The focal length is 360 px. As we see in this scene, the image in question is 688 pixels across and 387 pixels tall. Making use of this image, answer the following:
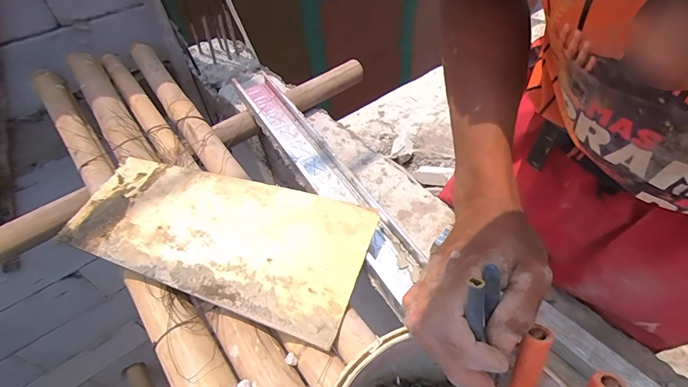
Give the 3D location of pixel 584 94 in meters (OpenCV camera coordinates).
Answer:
(0.162, -0.067, 0.243)

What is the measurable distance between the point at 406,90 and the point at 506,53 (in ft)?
5.57

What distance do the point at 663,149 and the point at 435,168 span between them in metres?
1.31

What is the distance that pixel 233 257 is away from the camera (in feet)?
1.54

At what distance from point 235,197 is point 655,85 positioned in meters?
0.46

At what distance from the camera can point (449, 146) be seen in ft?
5.70

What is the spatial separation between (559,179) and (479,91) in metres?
0.22

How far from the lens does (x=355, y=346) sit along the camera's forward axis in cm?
44.1

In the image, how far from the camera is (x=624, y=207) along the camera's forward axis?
40.2 cm

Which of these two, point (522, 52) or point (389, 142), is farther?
point (389, 142)

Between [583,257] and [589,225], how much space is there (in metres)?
0.04

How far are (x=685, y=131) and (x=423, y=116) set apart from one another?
1660mm

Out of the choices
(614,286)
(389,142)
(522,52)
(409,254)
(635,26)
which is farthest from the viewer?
(389,142)

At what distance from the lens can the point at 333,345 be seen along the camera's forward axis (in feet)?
1.43

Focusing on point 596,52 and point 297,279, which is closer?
point 596,52

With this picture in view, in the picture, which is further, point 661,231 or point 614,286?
point 614,286

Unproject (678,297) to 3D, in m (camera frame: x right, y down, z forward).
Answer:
(0.367, 0.114, 0.396)

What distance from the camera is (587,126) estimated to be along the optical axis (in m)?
0.27

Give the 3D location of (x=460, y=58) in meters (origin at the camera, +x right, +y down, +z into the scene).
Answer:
(0.100, -0.116, 0.309)

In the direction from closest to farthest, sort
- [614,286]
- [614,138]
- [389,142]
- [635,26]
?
[635,26] → [614,138] → [614,286] → [389,142]

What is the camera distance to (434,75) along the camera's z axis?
2.03 m

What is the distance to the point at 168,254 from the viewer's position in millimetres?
453

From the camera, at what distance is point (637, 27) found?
0.18 meters
